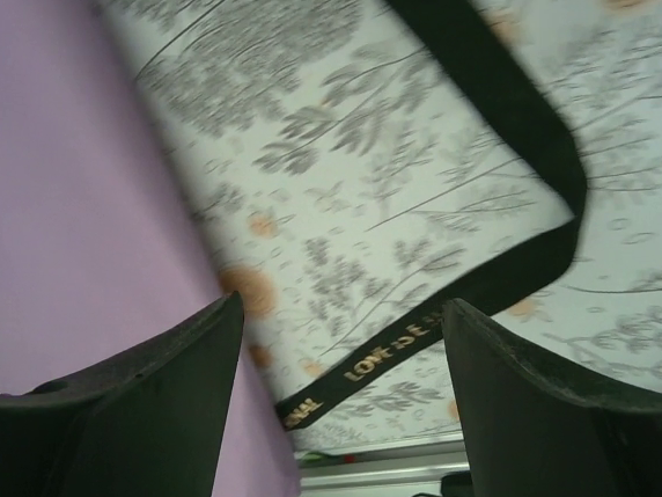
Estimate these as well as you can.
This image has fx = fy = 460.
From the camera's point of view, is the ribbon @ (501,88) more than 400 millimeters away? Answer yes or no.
no
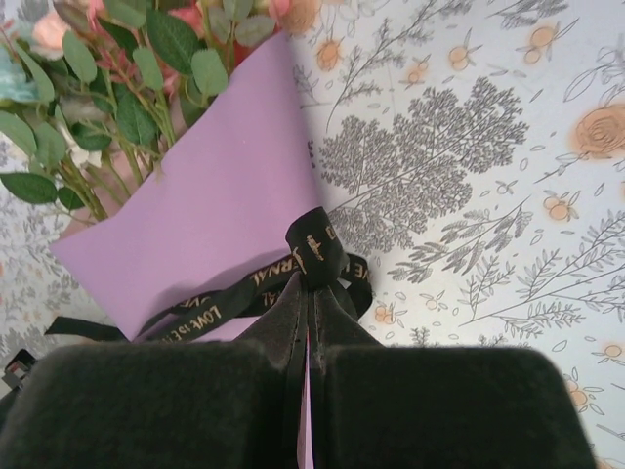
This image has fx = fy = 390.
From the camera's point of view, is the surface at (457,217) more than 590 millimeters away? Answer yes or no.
no
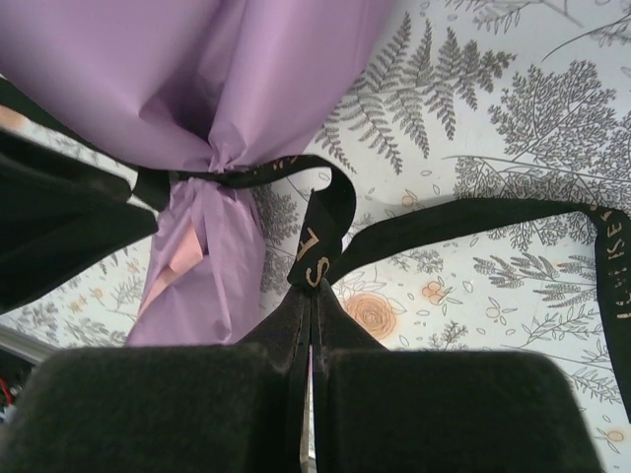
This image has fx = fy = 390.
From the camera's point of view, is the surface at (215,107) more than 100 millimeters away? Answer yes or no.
yes
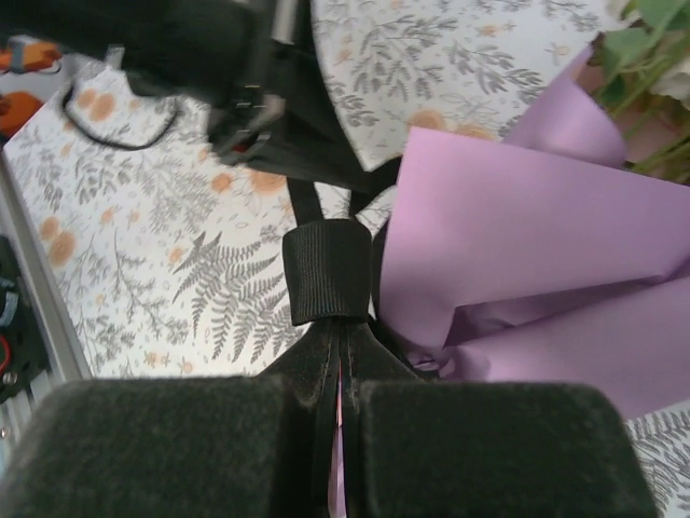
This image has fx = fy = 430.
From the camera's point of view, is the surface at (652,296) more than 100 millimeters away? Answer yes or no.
yes
